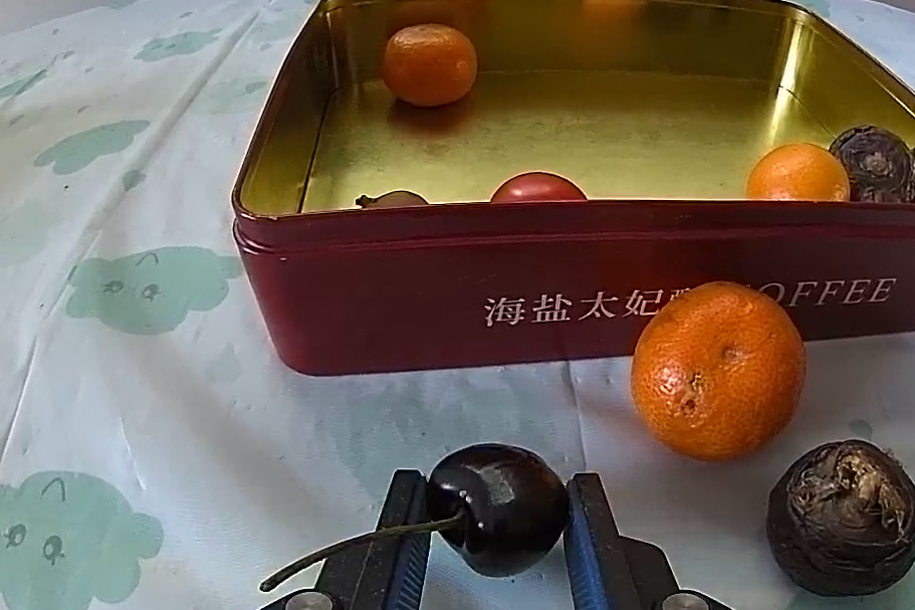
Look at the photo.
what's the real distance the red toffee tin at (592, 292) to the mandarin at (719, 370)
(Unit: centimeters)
about 3.7 centimeters
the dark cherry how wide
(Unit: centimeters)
about 2.3 centimeters
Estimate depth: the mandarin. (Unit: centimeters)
about 12.6 centimeters
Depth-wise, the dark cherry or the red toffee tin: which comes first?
the dark cherry
